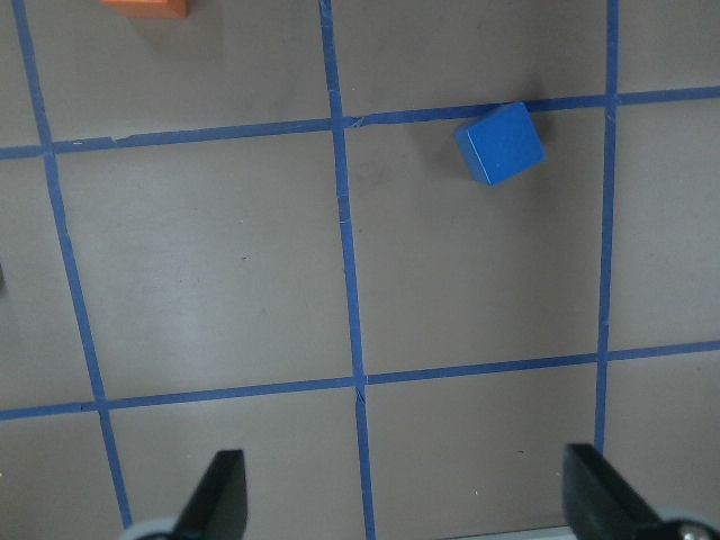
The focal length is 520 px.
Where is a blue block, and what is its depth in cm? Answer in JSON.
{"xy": [498, 143], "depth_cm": 40.4}
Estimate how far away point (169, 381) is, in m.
0.49
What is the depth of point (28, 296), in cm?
46.6
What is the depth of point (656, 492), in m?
0.56
